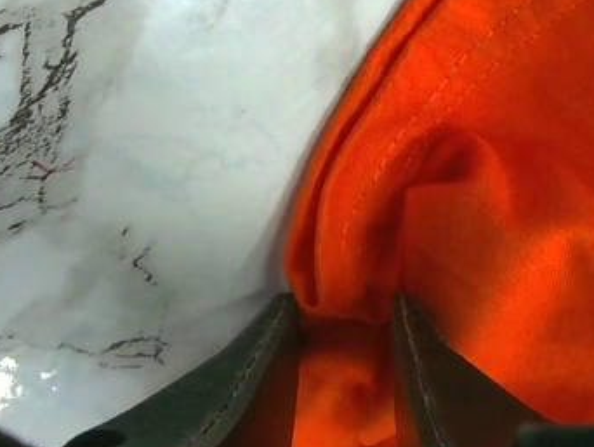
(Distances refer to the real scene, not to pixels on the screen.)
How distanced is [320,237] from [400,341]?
0.106 feet

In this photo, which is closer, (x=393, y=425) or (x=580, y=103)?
(x=580, y=103)

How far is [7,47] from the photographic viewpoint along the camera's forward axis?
11.6cm

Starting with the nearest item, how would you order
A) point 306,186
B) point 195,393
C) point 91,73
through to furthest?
point 195,393, point 91,73, point 306,186

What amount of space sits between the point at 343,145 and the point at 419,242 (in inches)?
1.01

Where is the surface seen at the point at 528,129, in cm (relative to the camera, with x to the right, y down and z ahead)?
(4.8, -1.9, 13.6)

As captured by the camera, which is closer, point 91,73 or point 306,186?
point 91,73

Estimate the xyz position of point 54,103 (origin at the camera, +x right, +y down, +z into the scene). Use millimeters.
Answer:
(-41, -21, 122)

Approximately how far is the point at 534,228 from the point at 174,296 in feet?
0.245

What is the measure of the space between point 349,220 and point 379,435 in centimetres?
5.1

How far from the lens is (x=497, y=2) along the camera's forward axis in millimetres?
130

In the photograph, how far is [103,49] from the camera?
0.396 feet

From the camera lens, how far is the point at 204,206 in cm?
14.0

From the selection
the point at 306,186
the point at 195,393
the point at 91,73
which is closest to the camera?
the point at 195,393

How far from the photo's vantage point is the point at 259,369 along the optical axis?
0.103m

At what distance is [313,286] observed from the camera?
0.152m

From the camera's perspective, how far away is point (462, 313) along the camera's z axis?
13.1 centimetres

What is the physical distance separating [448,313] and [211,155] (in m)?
0.056

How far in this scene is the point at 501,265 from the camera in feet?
0.413

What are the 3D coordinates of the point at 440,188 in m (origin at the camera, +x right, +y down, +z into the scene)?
(0.029, -0.007, 0.136)

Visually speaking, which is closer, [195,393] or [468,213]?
[195,393]

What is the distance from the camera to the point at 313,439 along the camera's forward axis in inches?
6.10
